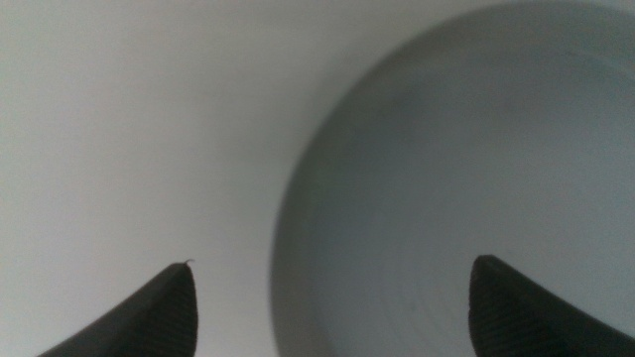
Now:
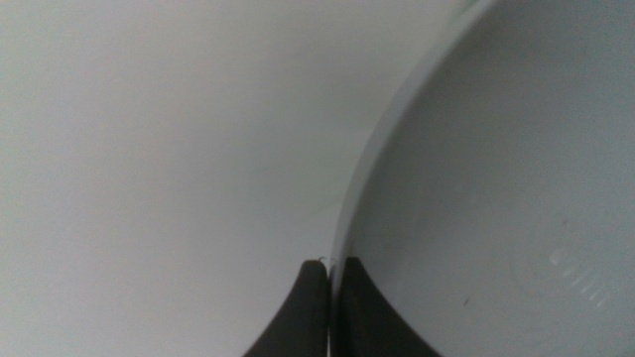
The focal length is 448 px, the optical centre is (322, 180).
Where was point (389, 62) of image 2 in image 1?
out of view
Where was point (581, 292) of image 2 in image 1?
out of view
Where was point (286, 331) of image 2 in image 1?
on the gripper
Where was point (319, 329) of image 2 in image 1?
on the gripper
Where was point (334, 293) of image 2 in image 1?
on the gripper
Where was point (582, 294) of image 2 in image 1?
out of view
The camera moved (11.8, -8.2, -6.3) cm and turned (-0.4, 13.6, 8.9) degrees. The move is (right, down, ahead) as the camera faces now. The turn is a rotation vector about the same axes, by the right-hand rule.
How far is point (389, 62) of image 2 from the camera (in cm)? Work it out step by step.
Match in image 1: out of view, so can't triangulate
Depth by eye ≈ 27.6 cm
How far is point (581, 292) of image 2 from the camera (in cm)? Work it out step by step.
Match in image 1: out of view, so can't triangulate
Depth by eye ≈ 16.1 cm
